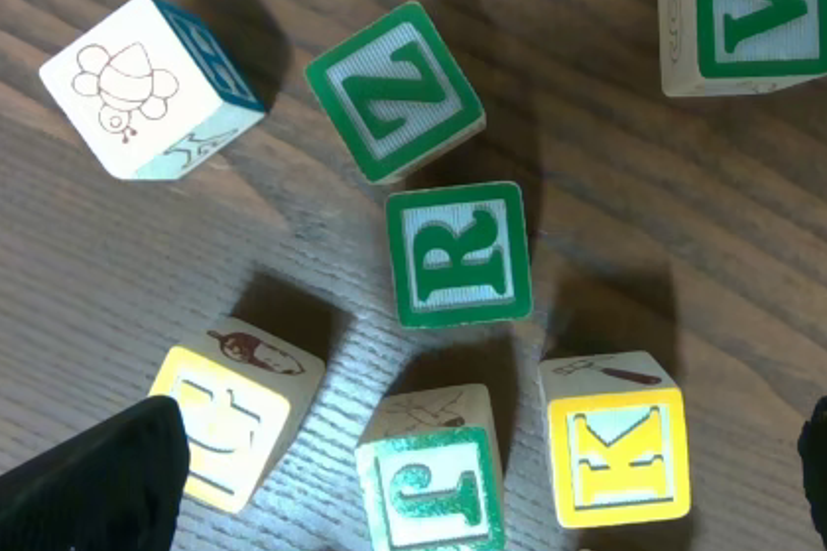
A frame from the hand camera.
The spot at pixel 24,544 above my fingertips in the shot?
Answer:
No.
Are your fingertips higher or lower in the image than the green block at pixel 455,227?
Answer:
The fingertips are lower in the image.
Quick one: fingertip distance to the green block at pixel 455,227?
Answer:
0.053 m from the fingertips.
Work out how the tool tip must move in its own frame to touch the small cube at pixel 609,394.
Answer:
Move the gripper 0.027 m right, 0.025 m down and 0.037 m forward.
